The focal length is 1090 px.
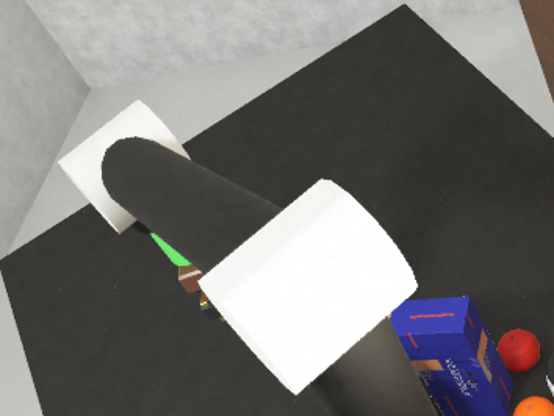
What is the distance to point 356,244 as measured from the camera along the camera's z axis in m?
0.708

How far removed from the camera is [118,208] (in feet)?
3.941

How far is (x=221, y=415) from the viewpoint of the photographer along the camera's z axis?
68.99 inches

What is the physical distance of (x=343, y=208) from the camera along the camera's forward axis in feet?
2.351

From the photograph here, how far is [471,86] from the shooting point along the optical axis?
6.706 feet

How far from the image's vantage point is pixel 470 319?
1.407 metres

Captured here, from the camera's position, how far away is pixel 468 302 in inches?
55.44
